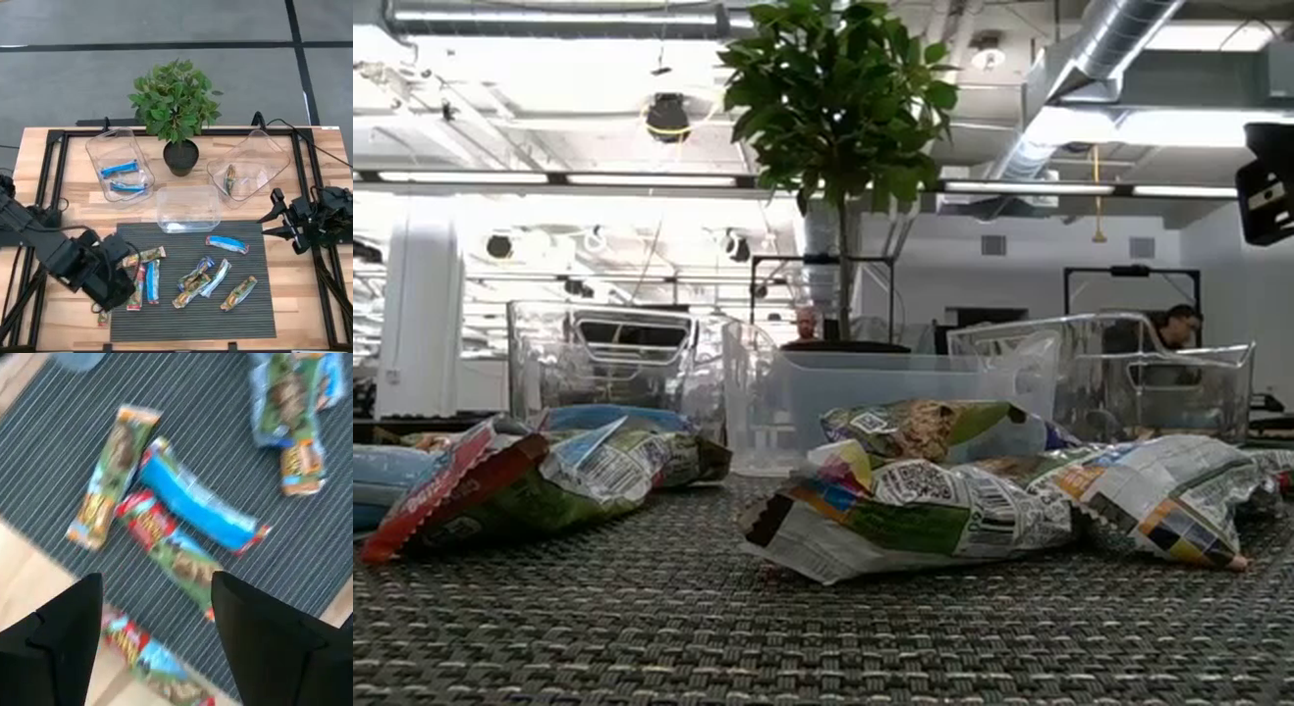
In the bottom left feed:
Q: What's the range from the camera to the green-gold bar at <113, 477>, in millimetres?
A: 279 millimetres
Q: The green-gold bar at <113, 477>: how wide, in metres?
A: 0.034 metres
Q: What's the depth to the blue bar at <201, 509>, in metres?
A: 0.283 metres
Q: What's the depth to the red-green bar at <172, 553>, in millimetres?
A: 285 millimetres
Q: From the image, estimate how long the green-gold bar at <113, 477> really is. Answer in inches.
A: 5.5 inches
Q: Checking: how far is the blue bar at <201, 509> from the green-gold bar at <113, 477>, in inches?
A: 3.3 inches
